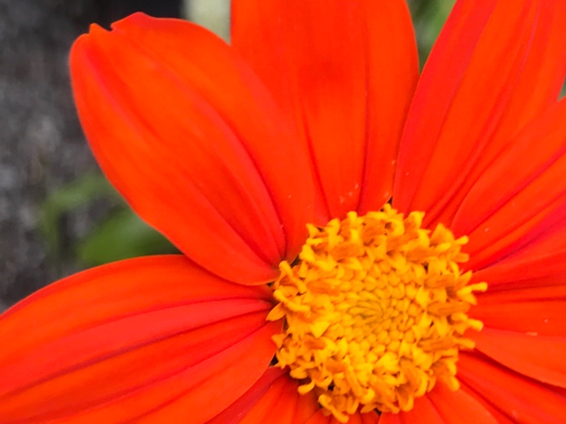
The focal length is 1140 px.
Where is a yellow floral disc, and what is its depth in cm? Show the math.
Location: (375, 311)
Edge pixels: (306, 392), (445, 227)
Apparent size = sqrt((445 - 306)**2 + (392 - 227)**2) = 216 px
Physical size ~ 1.9 cm
Distance = focal length * physical size / apparent size = 1140 * 1.9 / 216 = 10.0 cm
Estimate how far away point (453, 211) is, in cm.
10.2
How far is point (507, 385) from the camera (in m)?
0.105
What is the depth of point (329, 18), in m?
0.092
